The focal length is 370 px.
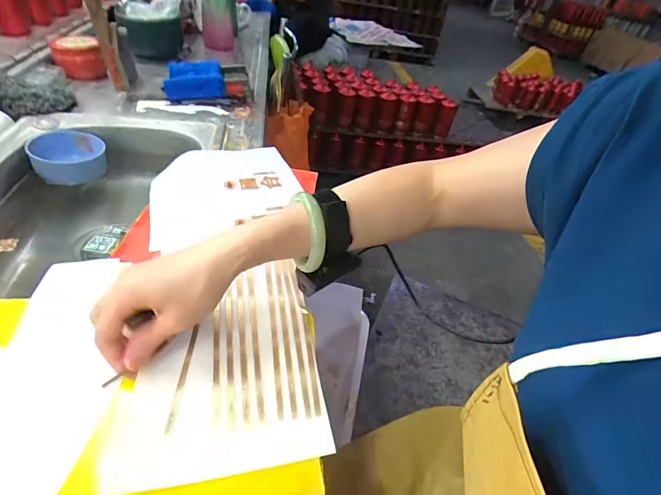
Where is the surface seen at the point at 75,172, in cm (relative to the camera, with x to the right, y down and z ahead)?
(-43.2, -12.7, 63.4)

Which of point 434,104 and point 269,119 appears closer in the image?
point 269,119

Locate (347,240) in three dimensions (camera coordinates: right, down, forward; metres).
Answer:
(0.016, -0.006, 0.359)

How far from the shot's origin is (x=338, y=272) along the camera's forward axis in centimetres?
38.4

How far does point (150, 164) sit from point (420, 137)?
1.483 m

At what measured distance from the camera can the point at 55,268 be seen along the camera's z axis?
1.358 ft

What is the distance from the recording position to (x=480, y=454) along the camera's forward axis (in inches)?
7.80

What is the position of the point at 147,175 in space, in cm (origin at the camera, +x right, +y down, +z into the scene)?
(-36.9, -14.6, 75.8)

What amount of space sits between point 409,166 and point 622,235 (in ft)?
0.683

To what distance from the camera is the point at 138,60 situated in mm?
994

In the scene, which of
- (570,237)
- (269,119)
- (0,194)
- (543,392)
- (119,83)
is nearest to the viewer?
(543,392)

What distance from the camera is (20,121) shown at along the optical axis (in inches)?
25.31

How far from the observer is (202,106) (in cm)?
80.5

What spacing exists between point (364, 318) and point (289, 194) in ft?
1.743

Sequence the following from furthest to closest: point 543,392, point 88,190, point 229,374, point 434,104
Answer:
point 434,104 > point 88,190 > point 229,374 > point 543,392

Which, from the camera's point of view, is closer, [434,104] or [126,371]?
[126,371]

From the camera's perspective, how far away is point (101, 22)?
2.289ft

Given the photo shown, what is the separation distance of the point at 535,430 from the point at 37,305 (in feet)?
1.423

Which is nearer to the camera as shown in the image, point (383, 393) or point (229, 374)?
point (229, 374)

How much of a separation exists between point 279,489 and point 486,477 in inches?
6.21

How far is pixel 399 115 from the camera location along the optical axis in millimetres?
1794

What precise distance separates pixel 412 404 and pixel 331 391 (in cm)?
21.8

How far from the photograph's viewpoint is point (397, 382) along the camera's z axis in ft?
3.402
